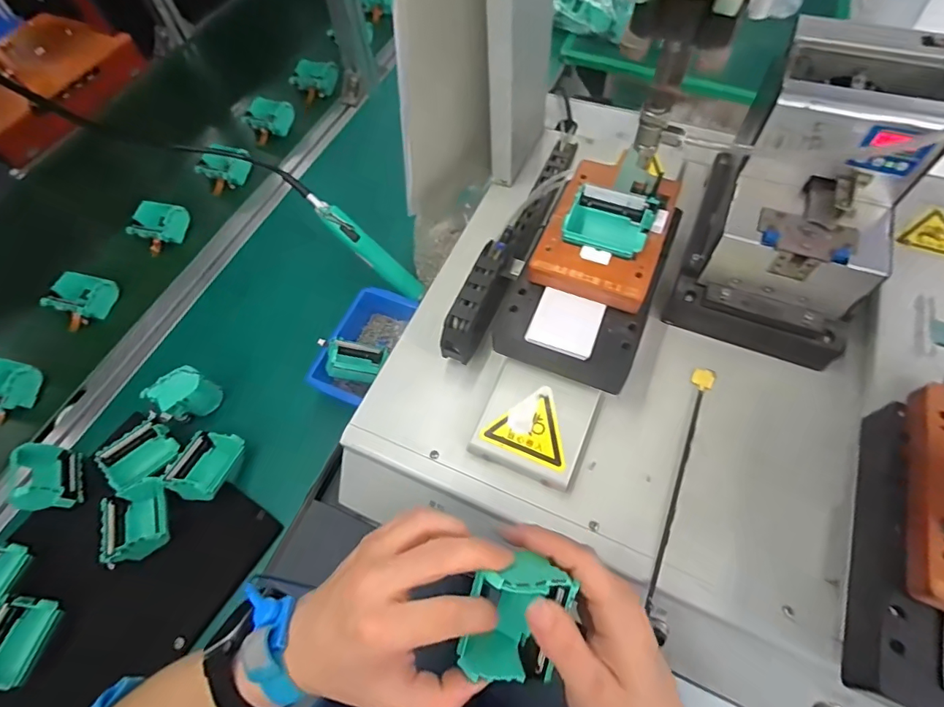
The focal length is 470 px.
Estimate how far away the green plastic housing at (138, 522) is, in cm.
48.8
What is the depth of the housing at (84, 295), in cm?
65.4
